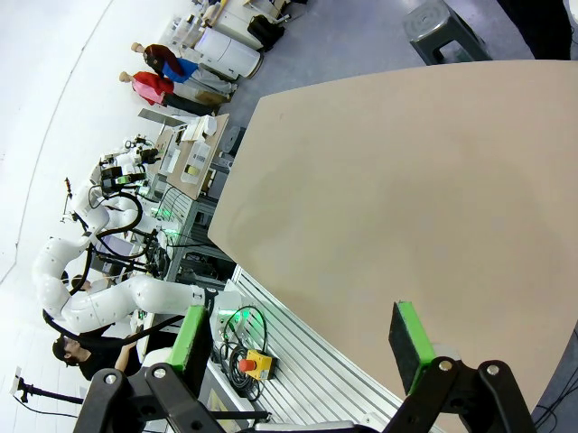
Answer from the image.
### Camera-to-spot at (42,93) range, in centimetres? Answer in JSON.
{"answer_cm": 369}

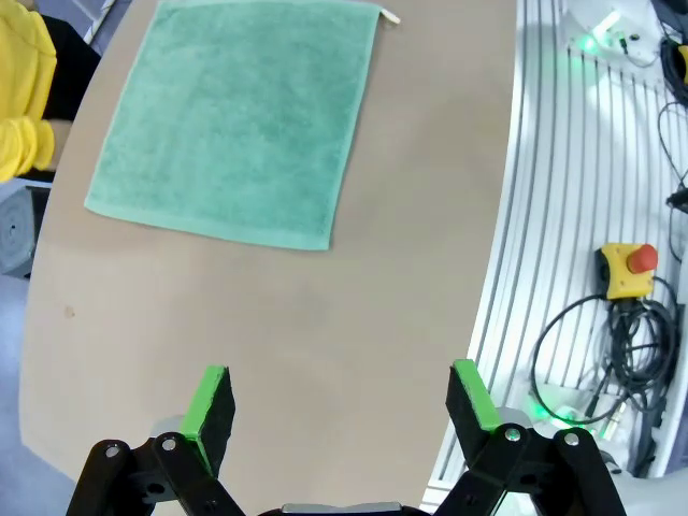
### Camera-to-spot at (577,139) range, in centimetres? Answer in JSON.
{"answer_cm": 53}

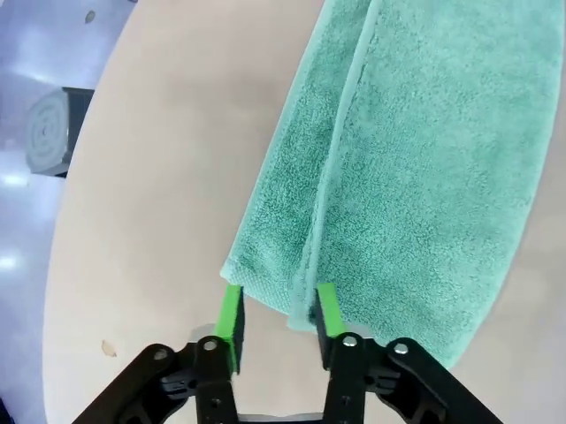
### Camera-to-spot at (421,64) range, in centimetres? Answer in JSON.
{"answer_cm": 18}

